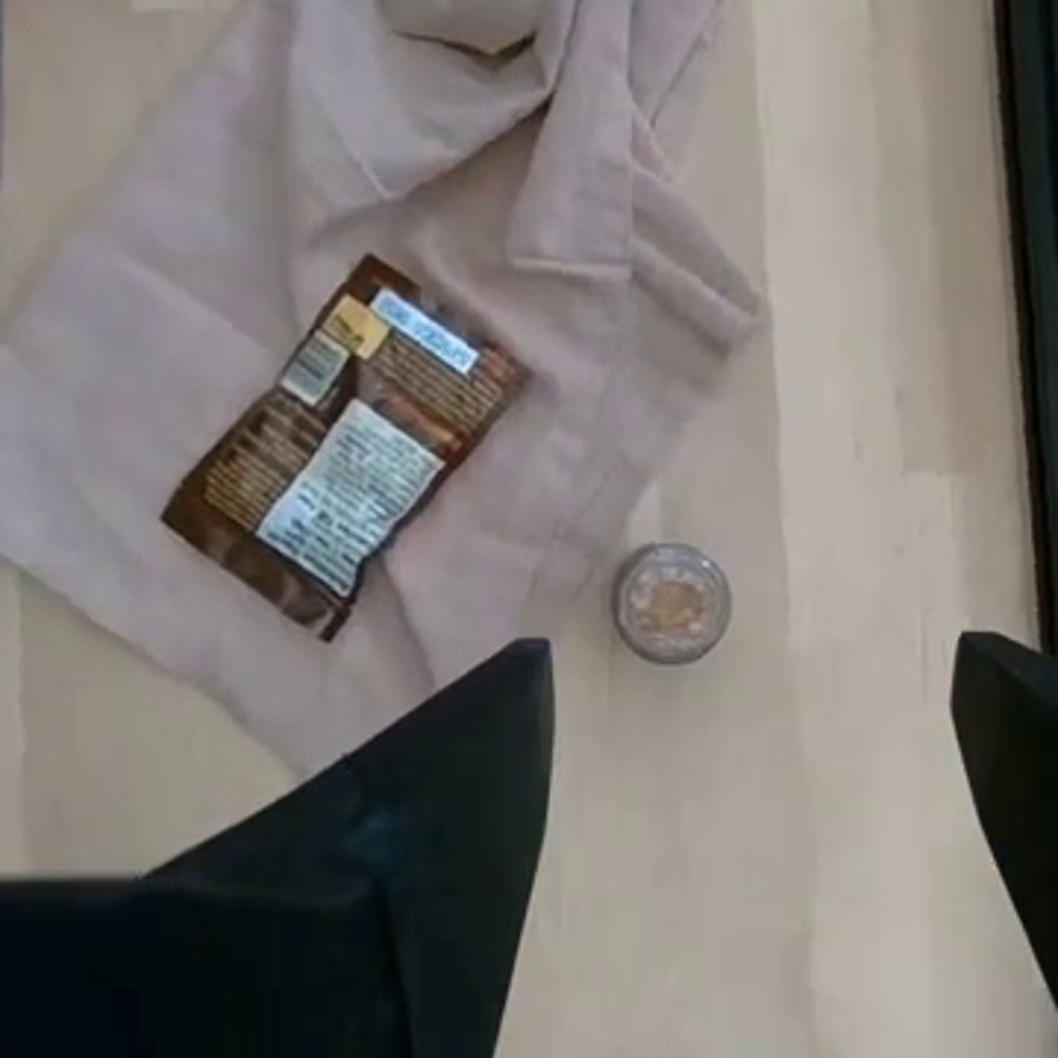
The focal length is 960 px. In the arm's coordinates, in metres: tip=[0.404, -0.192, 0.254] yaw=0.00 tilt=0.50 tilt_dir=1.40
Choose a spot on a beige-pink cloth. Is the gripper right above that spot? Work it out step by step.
Beige-pink cloth: at (351, 142)
Spot straight below the gripper: (622, 663)
Gap right in the picture ≈ -0.101 m
Gap up in the picture ≈ 0.185 m
Picture right, in the arm's axes = (cos(yaw), sin(yaw)) = (cos(0.00), sin(0.00)) = (1.000, 0.000)
Picture up, in the arm's axes = (-sin(yaw), cos(yaw)) = (0.000, 1.000)
Move = gap right · picture right + gap up · picture up = -0.101 · (1.000, 0.000) + 0.185 · (0.000, 1.000) = (-0.101, 0.185) m
Goal = tip + move = (0.404, -0.192) + (-0.101, 0.185) = (0.303, -0.007) m
Distance to move = √((-0.101)² + 0.185²) = 0.211 m
Lined up (within 0.02 m)? 0.211 ≥ 0.02, so no
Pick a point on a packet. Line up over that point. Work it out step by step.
Packet: at (292, 504)
Spot straight below the gripper: (622, 663)
Gap right in the picture ≈ -0.120 m
Gap up in the picture ≈ 0.057 m
Picture right, in the arm's axes = (cos(yaw), sin(yaw)) = (cos(0.00), sin(0.00)) = (1.000, 0.000)
Picture up, in the arm's axes = (-sin(yaw), cos(yaw)) = (0.000, 1.000)
Move = gap right · picture right + gap up · picture up = -0.120 · (1.000, 0.000) + 0.057 · (0.000, 1.000) = (-0.120, 0.057) m
Goal = tip + move = (0.404, -0.192) + (-0.120, 0.057) = (0.284, -0.135) m
Distance to move = √((-0.120)² + 0.057²) = 0.133 m
Lined up before moving (within 0.02 m)? 0.133 ≥ 0.02, so no
